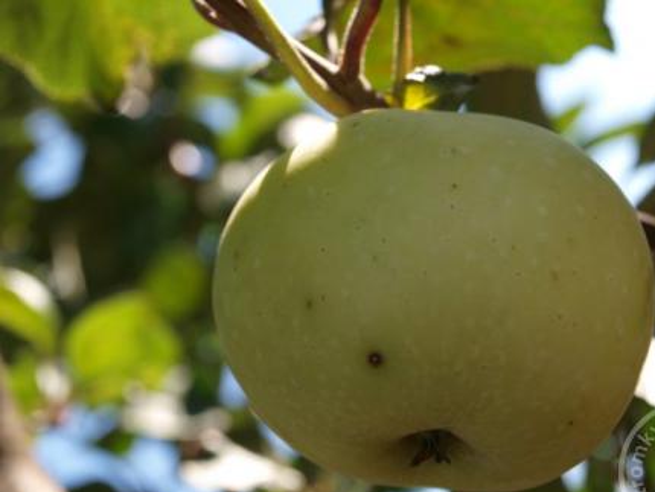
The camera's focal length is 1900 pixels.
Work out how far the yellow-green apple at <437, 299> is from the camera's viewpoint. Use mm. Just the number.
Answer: 307
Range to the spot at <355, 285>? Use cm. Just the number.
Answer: 30.8
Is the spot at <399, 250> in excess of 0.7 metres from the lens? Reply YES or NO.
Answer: NO
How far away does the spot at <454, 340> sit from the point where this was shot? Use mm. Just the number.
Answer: 308
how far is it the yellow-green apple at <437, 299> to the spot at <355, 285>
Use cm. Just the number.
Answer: 1.4
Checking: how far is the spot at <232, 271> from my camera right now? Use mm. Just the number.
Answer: 326
